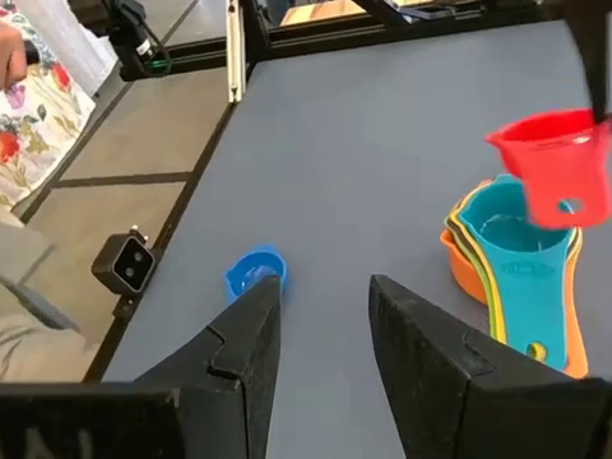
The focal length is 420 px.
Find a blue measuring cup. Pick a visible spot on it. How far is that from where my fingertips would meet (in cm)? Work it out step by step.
Where the fingertips would meet: at (331, 299), depth ≈ 10.9 cm
Blue measuring cup: at (528, 256), depth ≈ 26.5 cm
Ahead = object depth - fingertip depth = 26.5 - 10.9 = 15.6 cm
Right of the fingertips ≈ 14.1 cm
Down from the fingertips ≈ 0.0 cm
Total distance = √(ahead² + right² + down²) = √(15.6² + 14.1² + 0.0²) = 21.0 cm
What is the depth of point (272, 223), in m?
0.460
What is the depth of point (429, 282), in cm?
35.6
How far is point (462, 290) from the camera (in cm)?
34.3
